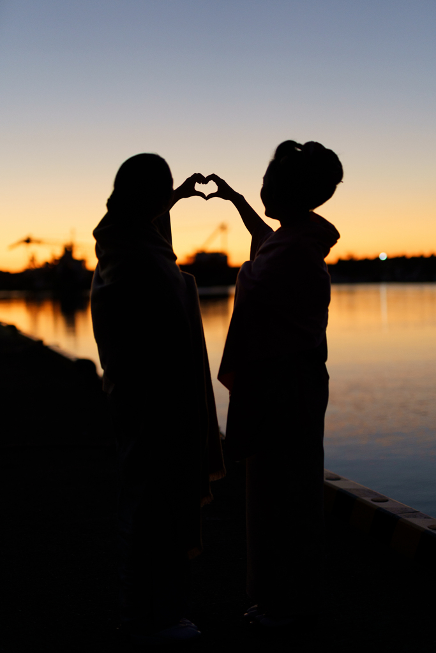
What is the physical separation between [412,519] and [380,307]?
3853 centimetres

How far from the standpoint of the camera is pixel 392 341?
1783 centimetres

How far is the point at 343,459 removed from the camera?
5926 millimetres

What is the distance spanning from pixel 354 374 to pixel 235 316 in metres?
10.0

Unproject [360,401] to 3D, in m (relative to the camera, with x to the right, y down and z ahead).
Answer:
(2.08, 1.09, 9.07)

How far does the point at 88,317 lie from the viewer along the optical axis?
3800 cm

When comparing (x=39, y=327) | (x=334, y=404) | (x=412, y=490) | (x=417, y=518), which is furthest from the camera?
(x=39, y=327)

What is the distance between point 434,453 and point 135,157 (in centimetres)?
490

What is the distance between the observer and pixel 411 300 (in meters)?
51.1

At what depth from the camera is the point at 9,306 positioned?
216 ft

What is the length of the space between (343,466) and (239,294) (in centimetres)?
383

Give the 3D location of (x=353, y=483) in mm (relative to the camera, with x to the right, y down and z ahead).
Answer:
(839, 976, 3863)

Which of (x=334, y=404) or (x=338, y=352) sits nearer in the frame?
(x=334, y=404)

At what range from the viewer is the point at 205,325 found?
83.8 feet

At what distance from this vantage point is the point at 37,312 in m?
48.5

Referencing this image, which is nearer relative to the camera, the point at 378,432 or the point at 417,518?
the point at 417,518

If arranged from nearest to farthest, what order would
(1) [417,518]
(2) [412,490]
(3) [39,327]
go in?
(1) [417,518] < (2) [412,490] < (3) [39,327]

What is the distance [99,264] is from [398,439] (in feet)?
17.3

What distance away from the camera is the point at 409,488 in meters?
4.89

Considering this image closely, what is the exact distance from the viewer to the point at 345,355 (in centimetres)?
1470

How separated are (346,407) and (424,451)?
2549mm

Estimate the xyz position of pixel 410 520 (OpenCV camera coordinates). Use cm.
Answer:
(95, 96, 308)

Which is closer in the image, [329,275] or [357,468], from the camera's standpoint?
[329,275]
